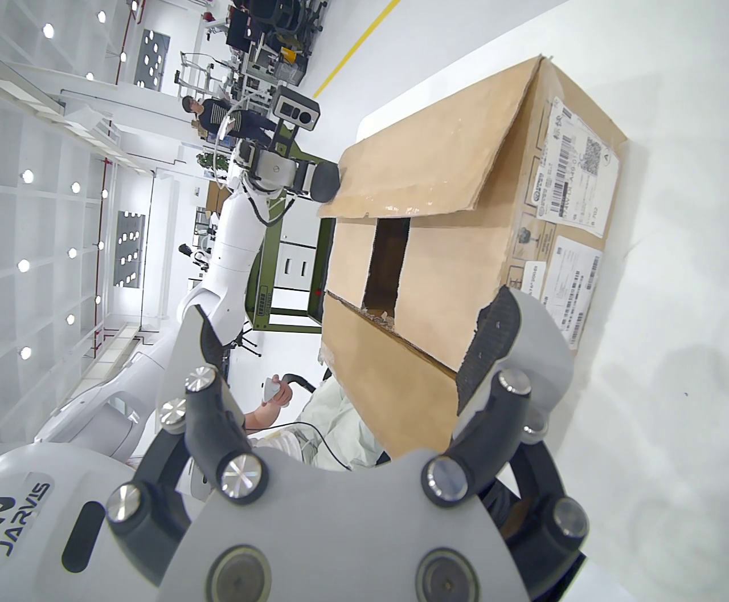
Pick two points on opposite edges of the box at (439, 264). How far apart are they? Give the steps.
Actual span: about 45.3 cm
Endpoints: (322, 353), (619, 131)
Span in the image = sqrt((619 - 322)^2 + (353 - 131)^2) = 371 px
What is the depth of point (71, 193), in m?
4.955
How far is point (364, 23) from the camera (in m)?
2.222
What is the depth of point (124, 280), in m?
6.094
